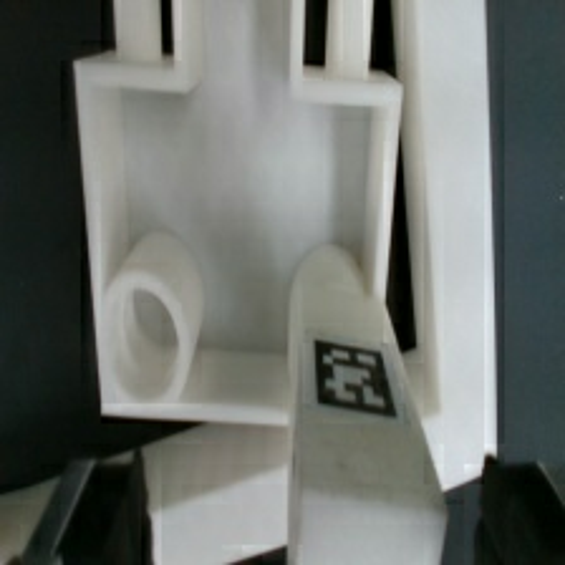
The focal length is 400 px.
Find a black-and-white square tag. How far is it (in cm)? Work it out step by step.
Position in the image: (349, 377)
Edge pixels: (316, 371), (388, 384)
Apparent size = √((388 − 316)² + (384 − 371)²) = 73 px
True size ≈ 1.9 cm
Depth = focal length × true size / apparent size = 400 × 1.9 / 73 = 10.4 cm
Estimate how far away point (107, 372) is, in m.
0.145
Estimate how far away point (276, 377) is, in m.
0.164
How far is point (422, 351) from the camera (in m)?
0.163
